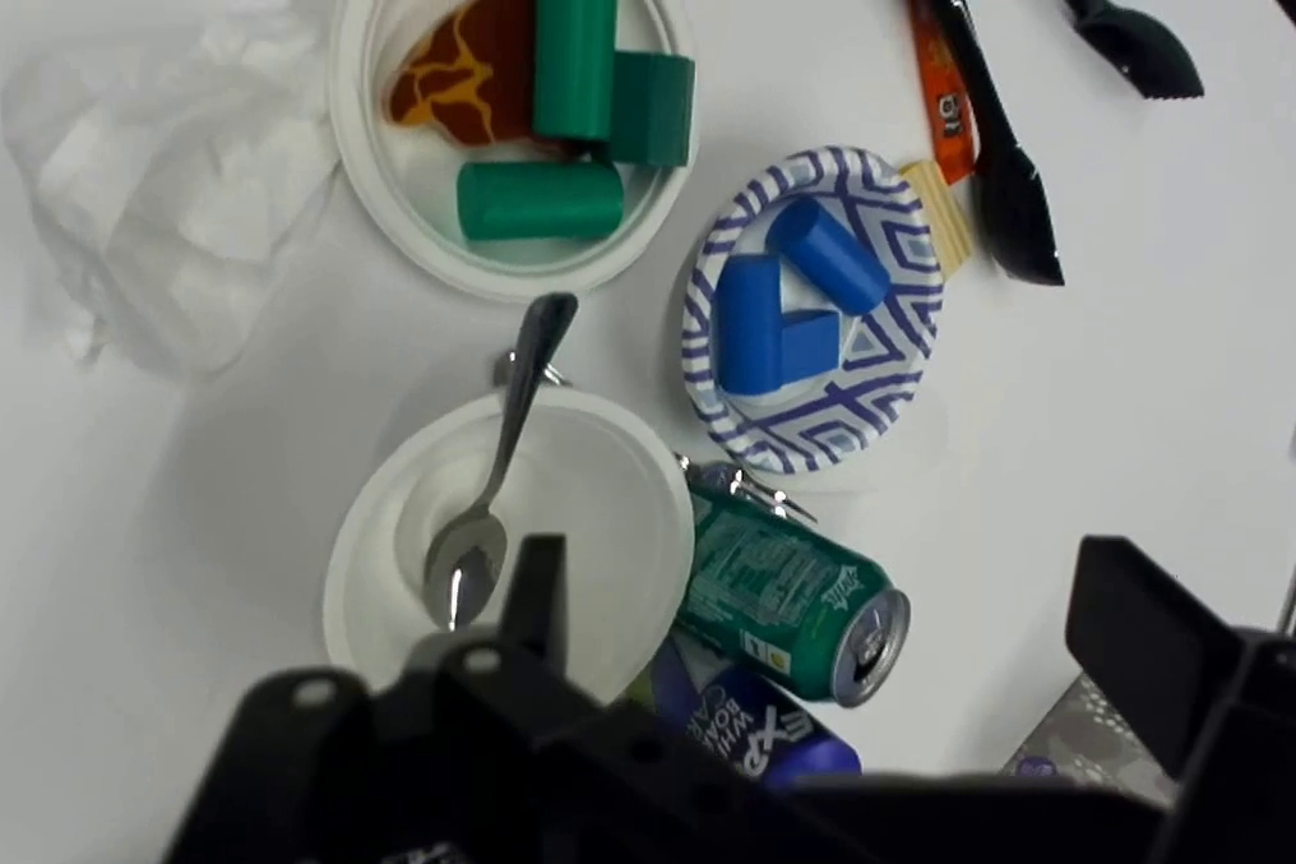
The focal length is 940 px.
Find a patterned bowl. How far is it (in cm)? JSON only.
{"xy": [888, 375], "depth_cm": 47.6}
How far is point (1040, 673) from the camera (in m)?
0.690
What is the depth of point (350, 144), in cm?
33.1
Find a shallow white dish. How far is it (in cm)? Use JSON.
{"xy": [417, 209], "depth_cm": 36.3}
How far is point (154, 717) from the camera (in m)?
0.370
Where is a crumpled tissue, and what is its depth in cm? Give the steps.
Location: (175, 206)
Endpoints: (37, 232), (336, 161)
Size in the image = sqrt((336 - 37)^2 + (232 - 161)^2) = 307 px
Physical size ≈ 10.1 cm
Depth = focal length * physical size / size in the image = 940 * 10.1 / 307 = 30.9 cm
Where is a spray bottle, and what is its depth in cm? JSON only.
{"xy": [767, 733], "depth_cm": 35.5}
